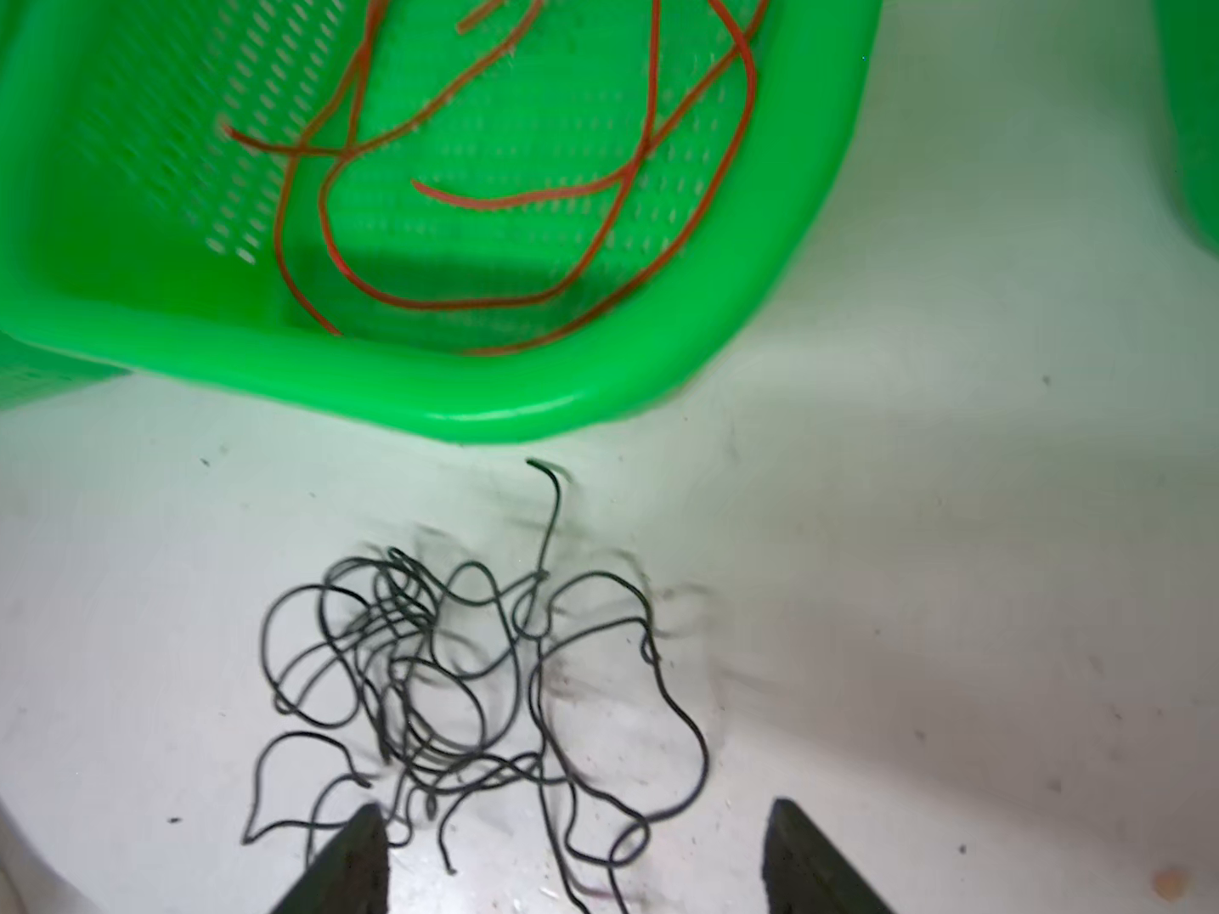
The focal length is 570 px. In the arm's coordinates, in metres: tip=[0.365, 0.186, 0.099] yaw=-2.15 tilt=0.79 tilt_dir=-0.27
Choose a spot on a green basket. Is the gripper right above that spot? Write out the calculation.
Green basket: pixel (120, 263)
Where the gripper would land: (659, 766)
Gap right in the picture ≈ -0.185 m
Gap up in the picture ≈ 0.162 m
Picture right, in the arm's axes = (cos(yaw), sin(yaw)) = (cos(-2.15), sin(-2.15)) = (-0.547, -0.837)
Picture up, in the arm's axes = (-sin(yaw), cos(yaw)) = (0.837, -0.547)
Move = gap right × picture right + gap up × picture up = -0.185 × (-0.547, -0.837) + 0.162 × (0.837, -0.547) = (0.237, 0.066) m
Target = tip + move = (0.365, 0.186) + (0.237, 0.066) = (0.602, 0.252) m
Distance to move = √(0.237² + 0.066²) = 0.246 m
Lined up (within 0.02 m)? 0.246 ≥ 0.02, so no
